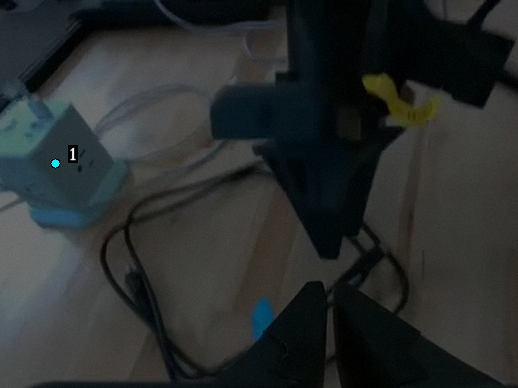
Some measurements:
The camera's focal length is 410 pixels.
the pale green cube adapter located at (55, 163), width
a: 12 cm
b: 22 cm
a: 12 cm
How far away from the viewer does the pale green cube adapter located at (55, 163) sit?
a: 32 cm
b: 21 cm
a: 32 cm
